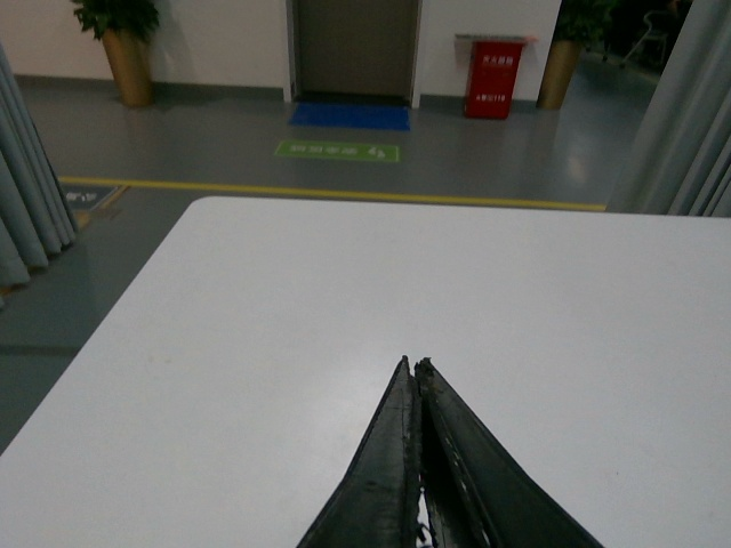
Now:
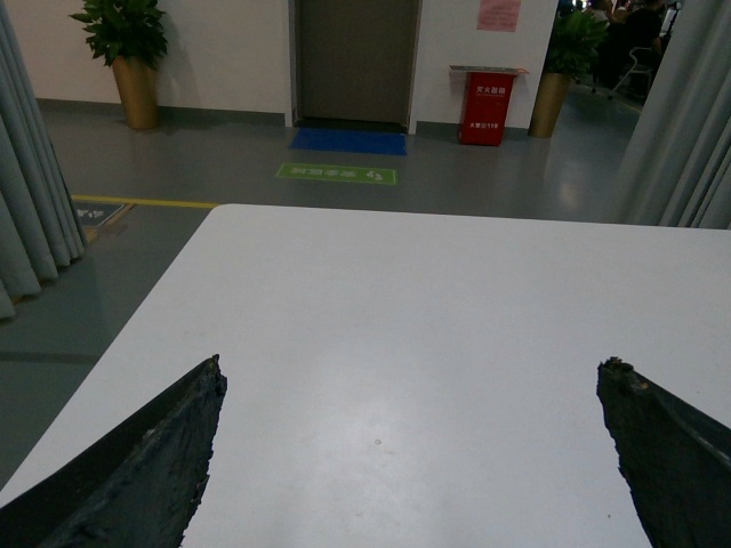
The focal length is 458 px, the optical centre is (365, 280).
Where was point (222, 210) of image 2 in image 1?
[200, 205]
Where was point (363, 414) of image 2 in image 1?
hidden
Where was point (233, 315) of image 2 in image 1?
[205, 332]
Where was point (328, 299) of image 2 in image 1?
[313, 310]
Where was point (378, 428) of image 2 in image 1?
hidden
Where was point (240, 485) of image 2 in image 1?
out of view
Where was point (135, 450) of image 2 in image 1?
on the gripper
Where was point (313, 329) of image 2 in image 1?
[294, 348]
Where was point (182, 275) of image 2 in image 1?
[151, 282]
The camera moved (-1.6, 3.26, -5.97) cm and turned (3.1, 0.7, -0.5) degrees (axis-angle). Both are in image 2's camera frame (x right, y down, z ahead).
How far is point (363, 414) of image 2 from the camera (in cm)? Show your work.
Same point in image 1: hidden, so can't triangulate
Depth: about 36.1 cm
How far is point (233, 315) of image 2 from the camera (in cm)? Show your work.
Same point in image 1: (205, 332)
Lens distortion: small
Corrected for the turn = (205, 332) rotated by (-3.1, -0.7, 0.5) degrees = (197, 356)
Parallax in y = 356 - 315 = 41 px
Pixels from centre = 356 - 280 = 76 px
Depth = (focal length * move down - pixels from centre * move ahead) / parallax = (458 * 3.26 - 76 * (-5.97)) / 41 = (1493.08 - (-453.72)) / 41 = 1946.8 / 41 = 47.5 cm
